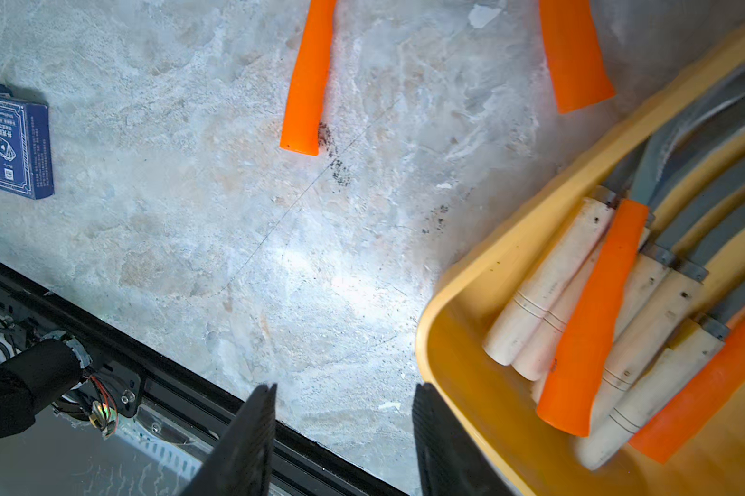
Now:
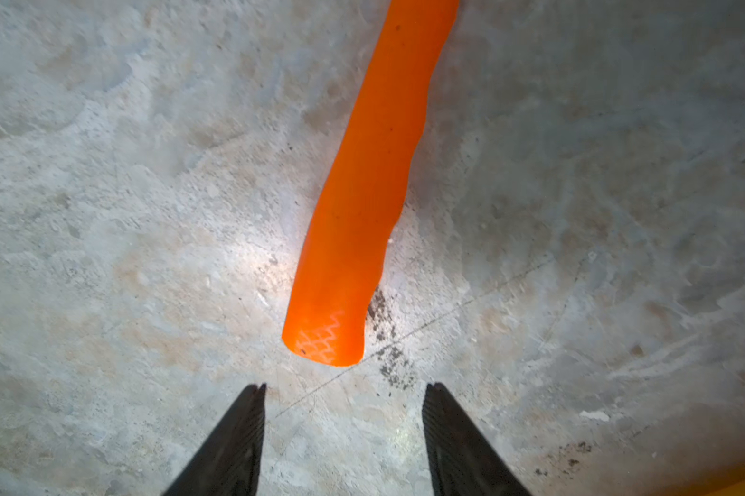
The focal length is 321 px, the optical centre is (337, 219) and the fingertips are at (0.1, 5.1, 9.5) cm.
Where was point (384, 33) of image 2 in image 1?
[313, 0]
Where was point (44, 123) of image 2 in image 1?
[176, 65]
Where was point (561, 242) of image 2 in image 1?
[404, 86]
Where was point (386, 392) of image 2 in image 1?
[337, 189]
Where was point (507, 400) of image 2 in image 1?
[398, 184]
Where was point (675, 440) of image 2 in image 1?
[488, 195]
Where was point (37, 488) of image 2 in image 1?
[151, 298]
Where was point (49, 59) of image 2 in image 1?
[180, 34]
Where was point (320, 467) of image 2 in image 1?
[308, 250]
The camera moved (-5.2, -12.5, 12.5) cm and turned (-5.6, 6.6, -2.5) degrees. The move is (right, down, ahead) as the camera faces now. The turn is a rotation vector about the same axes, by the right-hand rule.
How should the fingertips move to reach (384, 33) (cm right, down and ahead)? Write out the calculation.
Same point in image 1: (313, 0)
Lens distortion: small
Corrected for the turn = (313, 0) rotated by (5.6, -6.6, 2.5) degrees = (283, -55)
Shift in x = 283 - 384 = -101 px
Pixels from centre = 283 - 337 = -54 px
Depth = (focal length * move right - pixels from centre * move ahead) / shift = (321 * (-5.2) - (-54) * 12.5) / (-101) = (-1669.2 - (-675)) / (-101) = -994.2 / (-101) = 9.8 cm
Right of the camera ~ 1.4 cm
Down from the camera ~ -5.3 cm
From the fingertips = (right, down, depth) - fingertips = (1.4, -5.3, 9.8) - (0.1, 5.1, 9.5) = (1.3, -10.4, 0.3) cm
Between the fingers? no
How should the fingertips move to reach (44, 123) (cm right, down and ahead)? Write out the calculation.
Same point in image 1: (176, 65)
Lens distortion: small, but non-square pixels can throw off triangulation
Depth ~ 12.5 cm
Right of the camera ~ -11.5 cm
Down from the camera ~ -3.5 cm
From the fingertips = (right, down, depth) - fingertips = (-11.5, -3.5, 12.5) - (0.1, 5.1, 9.5) = (-11.6, -8.6, 3.0) cm
Between the fingers? no
